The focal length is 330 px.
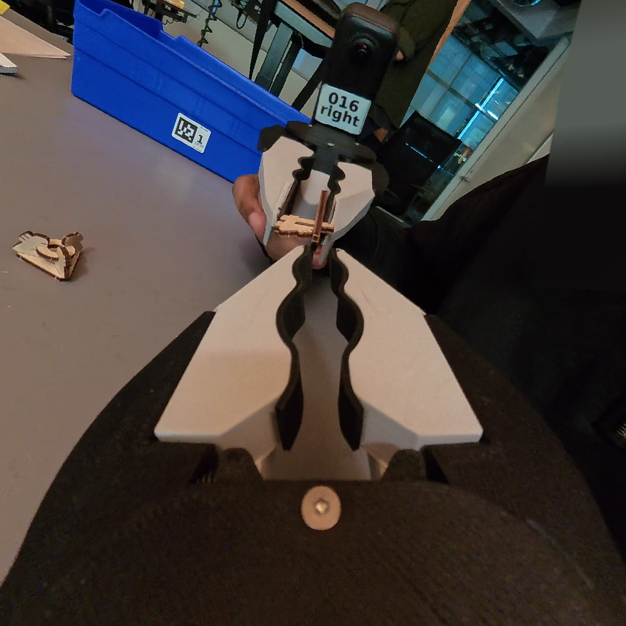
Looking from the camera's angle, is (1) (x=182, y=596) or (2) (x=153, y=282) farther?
(2) (x=153, y=282)

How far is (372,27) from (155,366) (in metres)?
0.243

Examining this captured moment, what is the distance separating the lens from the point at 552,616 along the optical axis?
0.043m

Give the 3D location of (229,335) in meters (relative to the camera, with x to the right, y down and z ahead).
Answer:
(-0.021, 0.005, 0.089)

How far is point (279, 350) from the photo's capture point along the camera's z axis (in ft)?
0.277

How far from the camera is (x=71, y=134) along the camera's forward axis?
0.312 meters

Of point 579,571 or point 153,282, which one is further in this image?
point 153,282

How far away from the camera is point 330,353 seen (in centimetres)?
27.5

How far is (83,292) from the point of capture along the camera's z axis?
19.6cm

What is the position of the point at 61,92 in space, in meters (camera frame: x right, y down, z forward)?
(-0.282, -0.251, 0.366)

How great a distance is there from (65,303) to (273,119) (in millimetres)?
301

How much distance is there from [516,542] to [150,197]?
1.115 ft

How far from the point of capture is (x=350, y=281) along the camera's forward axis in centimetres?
10.8

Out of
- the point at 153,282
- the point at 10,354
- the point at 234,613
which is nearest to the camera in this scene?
the point at 234,613

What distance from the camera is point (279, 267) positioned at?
116 millimetres

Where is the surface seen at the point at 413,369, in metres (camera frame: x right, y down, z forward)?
(0.024, 0.013, 0.079)

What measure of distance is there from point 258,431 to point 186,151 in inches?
17.02

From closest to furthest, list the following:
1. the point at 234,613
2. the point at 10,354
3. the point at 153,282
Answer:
the point at 234,613, the point at 10,354, the point at 153,282

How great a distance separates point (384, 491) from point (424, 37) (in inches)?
81.89

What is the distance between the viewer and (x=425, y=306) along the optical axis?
40.9 centimetres

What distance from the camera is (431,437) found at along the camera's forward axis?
6.6cm

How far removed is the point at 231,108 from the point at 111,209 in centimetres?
19.7
